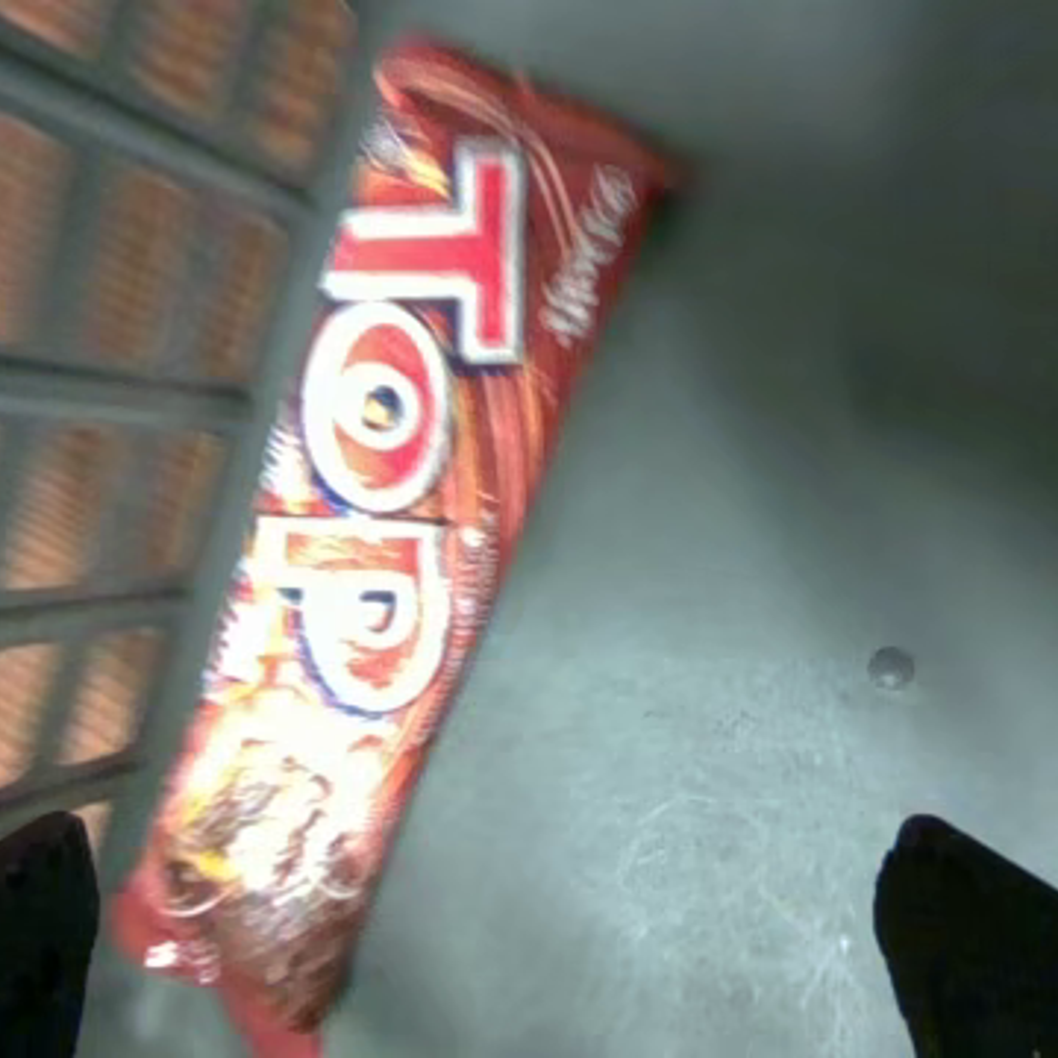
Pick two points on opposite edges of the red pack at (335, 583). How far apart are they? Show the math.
Physical span ≈ 16.6 cm
Opposite edges: (176, 973), (537, 93)
Span in the image = √((537 - 176)² + (973 - 93)²) = 951 px
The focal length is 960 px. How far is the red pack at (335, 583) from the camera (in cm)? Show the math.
Depth = focal length · physical span / span in the image = 960 · 16.6 / 951 = 16.8 cm
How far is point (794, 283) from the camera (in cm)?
14.9
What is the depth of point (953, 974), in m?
0.081
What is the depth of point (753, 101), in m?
0.149
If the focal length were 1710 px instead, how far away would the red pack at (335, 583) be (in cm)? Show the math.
Depth = focal length · physical span / span in the image = 1710 · 16.6 / 951 = 29.8 cm
